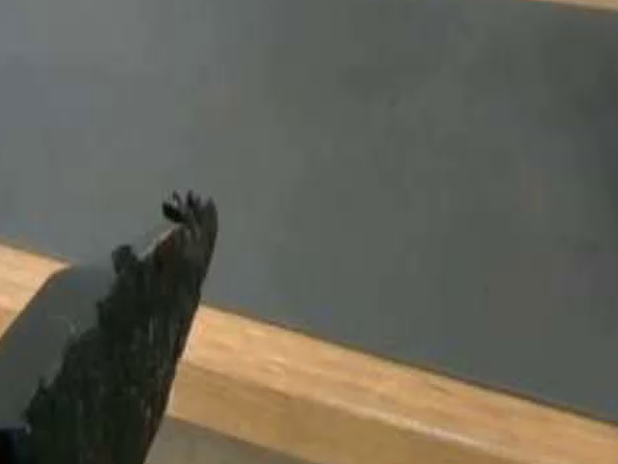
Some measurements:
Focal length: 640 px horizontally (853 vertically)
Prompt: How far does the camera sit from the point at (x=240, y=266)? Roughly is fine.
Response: 27 cm

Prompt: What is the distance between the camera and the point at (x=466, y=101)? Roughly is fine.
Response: 38 cm

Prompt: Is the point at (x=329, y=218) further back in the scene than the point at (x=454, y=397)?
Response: Yes

